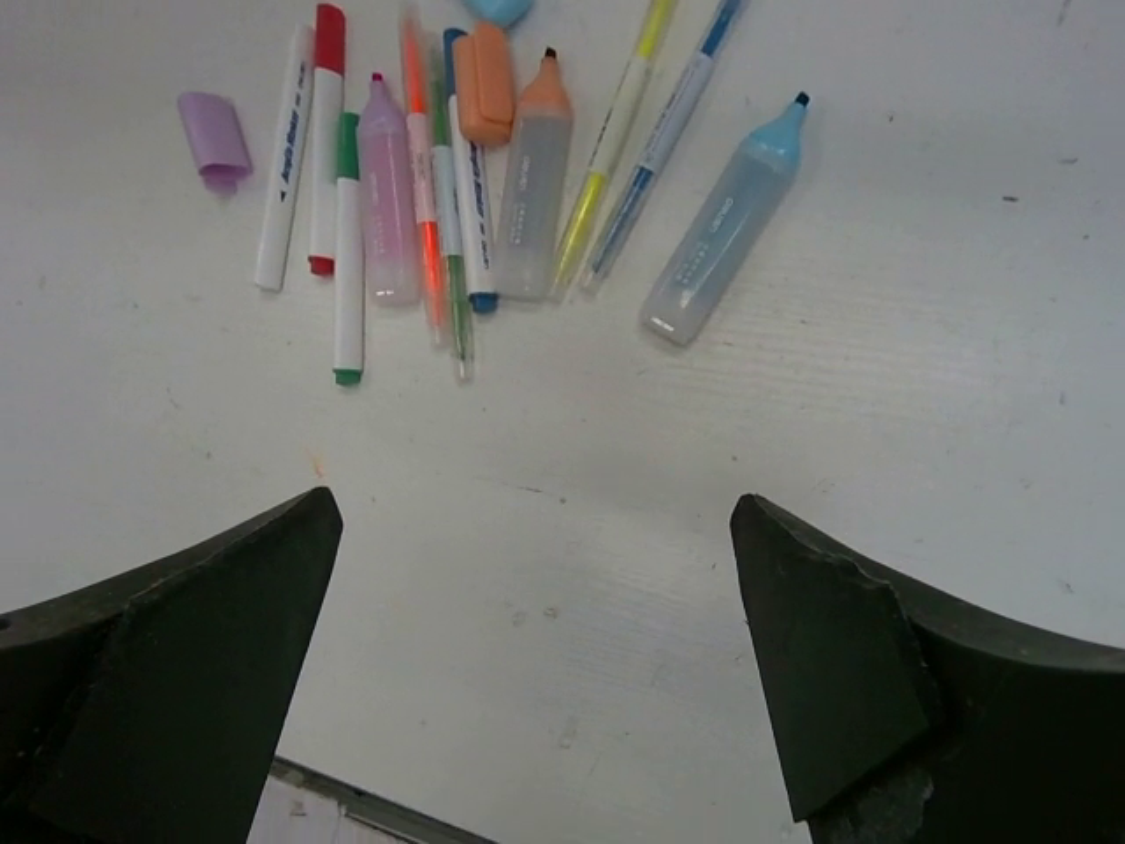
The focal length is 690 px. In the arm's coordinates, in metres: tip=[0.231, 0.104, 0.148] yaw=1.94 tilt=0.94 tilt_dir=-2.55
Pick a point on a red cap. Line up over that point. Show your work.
Red cap: pixel (334, 57)
Going straight down, the gripper lands at: (645, 478)
Offset right in the image ≈ -0.142 m
Offset up in the image ≈ 0.192 m
Image right, in the arm's axes = (cos(yaw), sin(yaw)) = (cos(1.94), sin(1.94)) = (-0.361, 0.933)
Image up, in the arm's axes = (-sin(yaw), cos(yaw)) = (-0.933, -0.361)
Move = offset right * image right + offset up * image up = -0.142 * (-0.361, 0.933) + 0.192 * (-0.933, -0.361) = (-0.128, -0.202) m
Goal = tip + move = (0.231, 0.104) + (-0.128, -0.202) = (0.103, -0.098) m
Length of the move = sqrt((-0.128)^2 + (-0.202)^2) = 0.239 m
Lined up to begin with (within 0.02 m)? 0.239 >= 0.02, so no
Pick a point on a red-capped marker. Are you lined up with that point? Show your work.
Red-capped marker: pixel (322, 123)
Going straight down, the gripper lands at: (645, 478)
Offset right in the image ≈ -0.149 m
Offset up in the image ≈ 0.162 m
Image right, in the arm's axes = (cos(yaw), sin(yaw)) = (cos(1.94), sin(1.94)) = (-0.361, 0.933)
Image up, in the arm's axes = (-sin(yaw), cos(yaw)) = (-0.933, -0.361)
Move = offset right * image right + offset up * image up = -0.149 * (-0.361, 0.933) + 0.162 * (-0.933, -0.361) = (-0.097, -0.197) m
Goal = tip + move = (0.231, 0.104) + (-0.097, -0.197) = (0.134, -0.093) m
Length of the move = sqrt((-0.097)^2 + (-0.197)^2) = 0.220 m
Lined up (within 0.02 m)? 0.220 >= 0.02, so no
